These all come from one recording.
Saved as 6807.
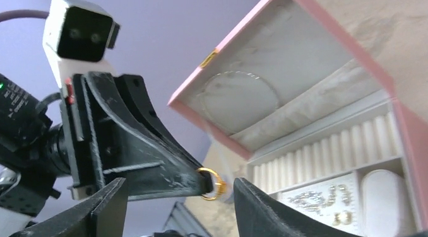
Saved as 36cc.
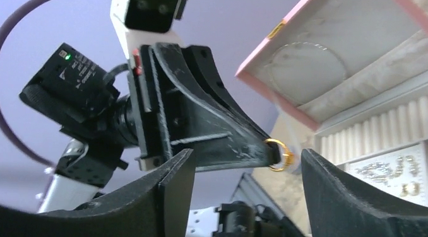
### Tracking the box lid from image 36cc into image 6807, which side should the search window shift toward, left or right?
Left.

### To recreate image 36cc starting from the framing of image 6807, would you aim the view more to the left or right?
Left.

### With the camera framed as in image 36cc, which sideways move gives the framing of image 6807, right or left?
Right.

